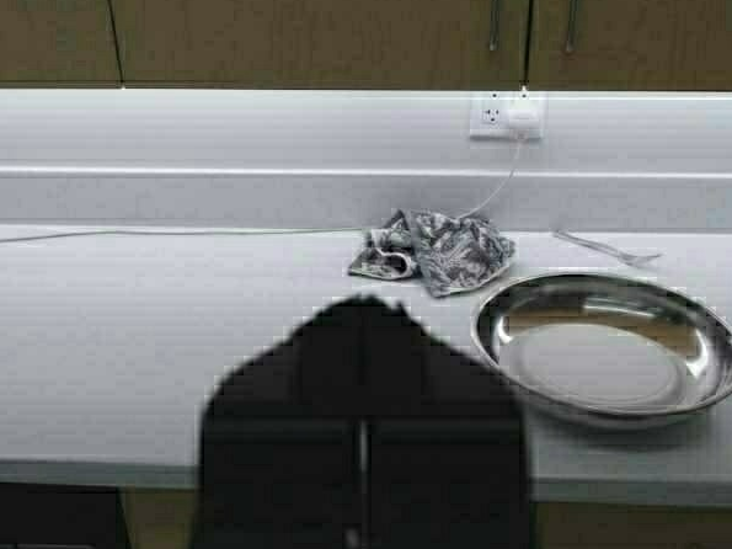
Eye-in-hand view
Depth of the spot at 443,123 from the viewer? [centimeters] The camera is 121.7cm from the spot at 443,123.
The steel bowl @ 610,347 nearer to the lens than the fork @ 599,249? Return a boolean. True
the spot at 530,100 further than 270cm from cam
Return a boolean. False
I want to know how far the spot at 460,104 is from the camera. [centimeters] It's roughly 120.2cm from the lens.
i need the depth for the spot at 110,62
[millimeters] Around 872mm.
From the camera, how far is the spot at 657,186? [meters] 1.228m.
